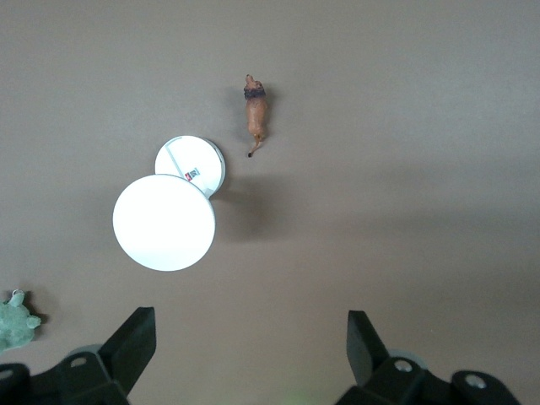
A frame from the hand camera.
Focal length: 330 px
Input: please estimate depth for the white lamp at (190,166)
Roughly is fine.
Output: 57 cm
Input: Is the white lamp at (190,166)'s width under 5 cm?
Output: no
